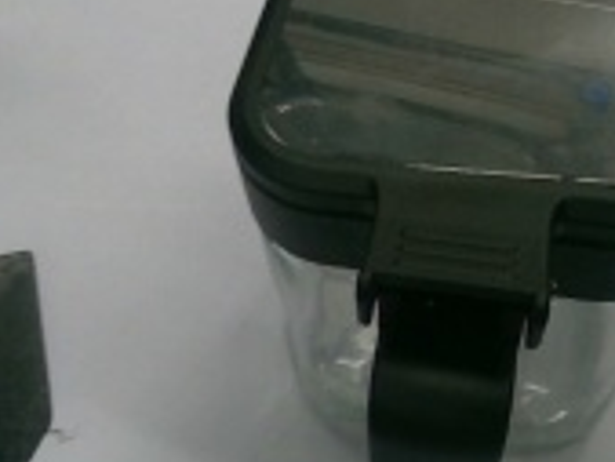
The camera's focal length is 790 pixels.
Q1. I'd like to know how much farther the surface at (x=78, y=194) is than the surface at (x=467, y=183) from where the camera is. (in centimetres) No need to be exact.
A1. 12 cm

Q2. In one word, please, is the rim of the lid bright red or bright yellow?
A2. Black

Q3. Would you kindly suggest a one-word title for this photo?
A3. Container

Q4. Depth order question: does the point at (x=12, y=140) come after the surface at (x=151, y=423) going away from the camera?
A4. Yes

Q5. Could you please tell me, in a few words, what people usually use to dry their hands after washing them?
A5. A towel

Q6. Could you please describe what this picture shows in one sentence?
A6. A clear container with a dark-rimmed, see-through lid and a clip on its side sits on a pale surface, with a dark object partly visible at the left edge.

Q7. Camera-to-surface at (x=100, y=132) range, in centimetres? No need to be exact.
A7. 24 cm

